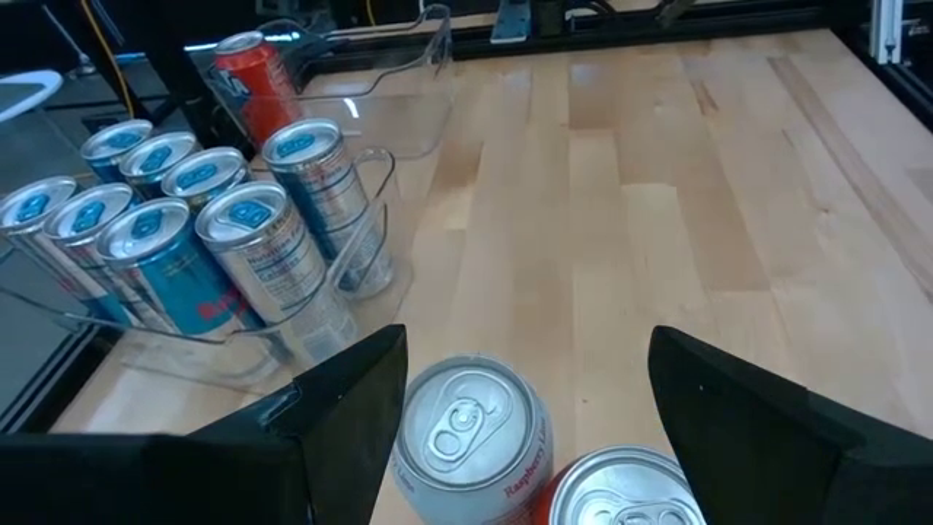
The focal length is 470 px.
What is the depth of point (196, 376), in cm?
35.5
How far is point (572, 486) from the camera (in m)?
0.153
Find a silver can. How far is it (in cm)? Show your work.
Location: (251, 228)
Opposite edges: (246, 294), (317, 251)
Span in the image = sqrt((317 - 246)^2 + (294 - 251)^2) = 83 px
Physical span: about 4.7 cm
Distance = focal length * physical span / span in the image = 470 * 4.7 / 83 = 26.6 cm
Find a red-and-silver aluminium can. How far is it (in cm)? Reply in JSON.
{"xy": [474, 442], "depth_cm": 17.0}
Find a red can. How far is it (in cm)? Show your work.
Location: (251, 67)
Opposite edges: (233, 98), (284, 69)
Span in the image = sqrt((284 - 233)^2 + (98 - 69)^2) = 59 px
Physical span: about 6.2 cm
Distance = focal length * physical span / span in the image = 470 * 6.2 / 59 = 49.4 cm
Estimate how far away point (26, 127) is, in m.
2.880
